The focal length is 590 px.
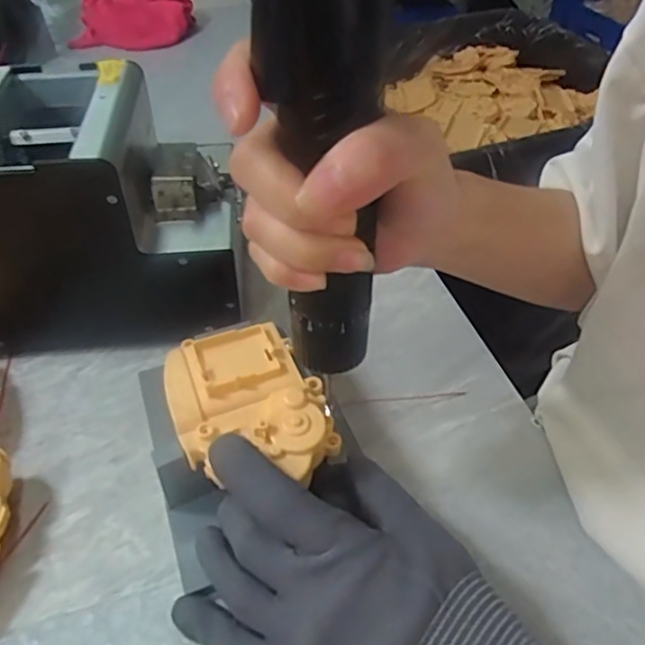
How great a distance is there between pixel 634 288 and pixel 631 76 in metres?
0.101

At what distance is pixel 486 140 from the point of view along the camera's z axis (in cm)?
80.5

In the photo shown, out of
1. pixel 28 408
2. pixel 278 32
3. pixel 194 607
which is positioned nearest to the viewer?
pixel 278 32

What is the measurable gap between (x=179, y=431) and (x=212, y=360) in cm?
4.3

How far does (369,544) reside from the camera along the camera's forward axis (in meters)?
0.248

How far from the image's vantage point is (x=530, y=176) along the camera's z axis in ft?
2.367

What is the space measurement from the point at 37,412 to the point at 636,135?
368mm

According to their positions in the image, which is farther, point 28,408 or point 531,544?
point 28,408

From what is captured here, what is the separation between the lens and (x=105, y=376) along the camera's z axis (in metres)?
0.382

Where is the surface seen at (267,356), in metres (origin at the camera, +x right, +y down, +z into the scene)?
(-0.030, 0.017, 0.319)

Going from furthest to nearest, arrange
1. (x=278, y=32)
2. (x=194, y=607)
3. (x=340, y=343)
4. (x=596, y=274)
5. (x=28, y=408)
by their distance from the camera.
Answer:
(x=28, y=408), (x=596, y=274), (x=194, y=607), (x=340, y=343), (x=278, y=32)

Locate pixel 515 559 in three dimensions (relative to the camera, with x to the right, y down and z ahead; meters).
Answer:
(0.094, 0.115, 0.309)

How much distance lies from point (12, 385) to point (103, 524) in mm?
122

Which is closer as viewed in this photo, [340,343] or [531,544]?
[340,343]

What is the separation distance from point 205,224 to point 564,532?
0.855ft

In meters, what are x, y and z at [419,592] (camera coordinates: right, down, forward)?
(0.036, 0.102, 0.239)

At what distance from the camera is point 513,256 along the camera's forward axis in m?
0.301

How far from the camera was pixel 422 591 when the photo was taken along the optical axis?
0.785 feet

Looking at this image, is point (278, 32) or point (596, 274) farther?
point (596, 274)

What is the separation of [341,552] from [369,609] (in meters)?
0.022

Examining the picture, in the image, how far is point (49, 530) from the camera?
1.032ft

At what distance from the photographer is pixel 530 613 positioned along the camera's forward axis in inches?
11.54

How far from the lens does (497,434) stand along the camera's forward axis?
14.17 inches
